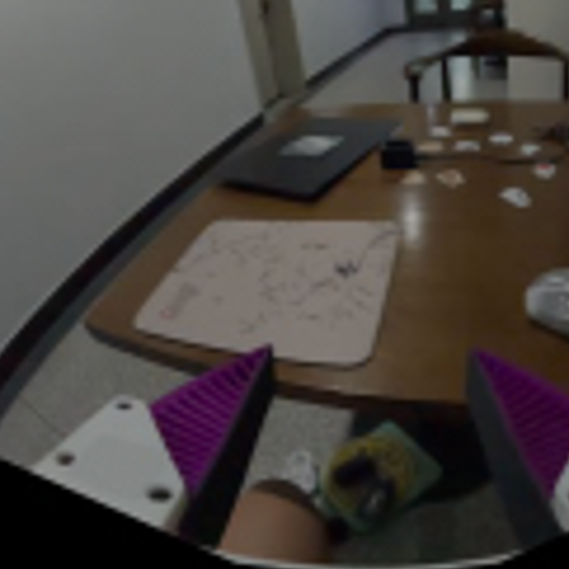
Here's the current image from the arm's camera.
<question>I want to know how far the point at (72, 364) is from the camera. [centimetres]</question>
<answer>162.4 centimetres</answer>
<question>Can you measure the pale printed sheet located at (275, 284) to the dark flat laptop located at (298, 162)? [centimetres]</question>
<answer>28.7 centimetres</answer>
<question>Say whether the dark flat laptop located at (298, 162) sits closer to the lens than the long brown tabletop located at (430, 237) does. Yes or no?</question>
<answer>No</answer>
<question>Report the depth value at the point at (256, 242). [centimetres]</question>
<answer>51.4 centimetres</answer>
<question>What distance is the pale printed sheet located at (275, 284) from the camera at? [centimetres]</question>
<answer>44.0 centimetres</answer>
